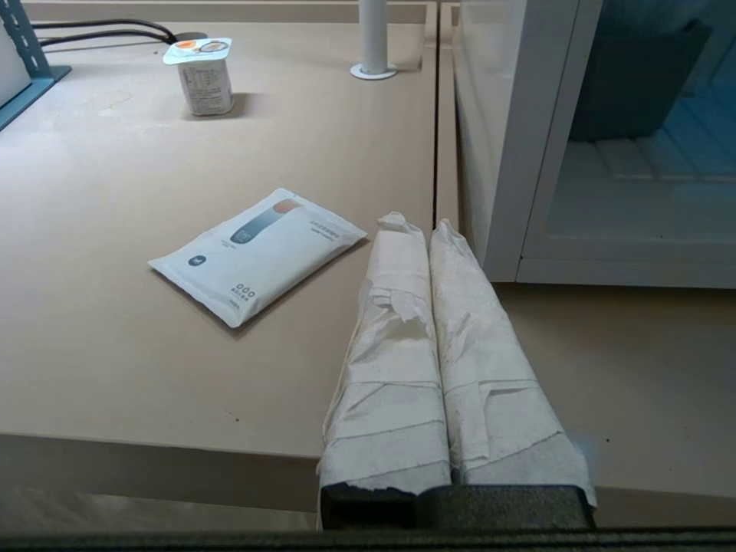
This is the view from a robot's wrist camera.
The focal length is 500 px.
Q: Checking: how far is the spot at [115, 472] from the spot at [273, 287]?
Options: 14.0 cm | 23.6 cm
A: 14.0 cm
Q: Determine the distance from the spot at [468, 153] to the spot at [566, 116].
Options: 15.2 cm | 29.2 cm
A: 15.2 cm
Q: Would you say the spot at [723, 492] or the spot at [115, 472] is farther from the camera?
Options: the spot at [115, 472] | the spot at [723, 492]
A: the spot at [115, 472]
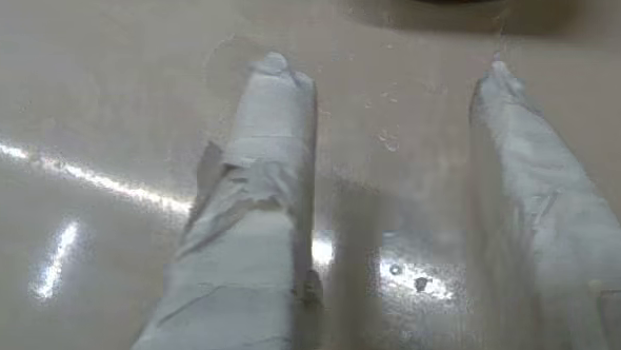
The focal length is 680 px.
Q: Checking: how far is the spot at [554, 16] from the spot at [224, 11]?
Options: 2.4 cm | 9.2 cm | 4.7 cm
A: 9.2 cm
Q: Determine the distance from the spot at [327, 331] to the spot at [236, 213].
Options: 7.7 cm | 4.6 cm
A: 7.7 cm
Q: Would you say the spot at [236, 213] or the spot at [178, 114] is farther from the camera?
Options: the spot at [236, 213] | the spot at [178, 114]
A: the spot at [178, 114]
